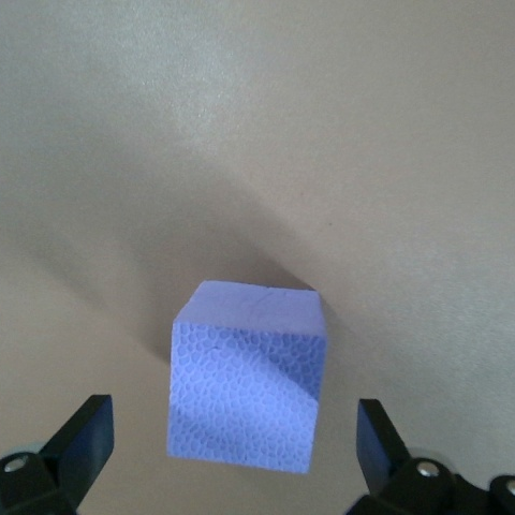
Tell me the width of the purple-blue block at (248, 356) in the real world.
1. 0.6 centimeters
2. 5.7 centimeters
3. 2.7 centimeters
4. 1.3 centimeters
2
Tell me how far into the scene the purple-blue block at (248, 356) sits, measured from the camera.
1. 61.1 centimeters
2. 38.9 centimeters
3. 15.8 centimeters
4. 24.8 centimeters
3
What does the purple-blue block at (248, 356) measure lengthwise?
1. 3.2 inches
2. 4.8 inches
1
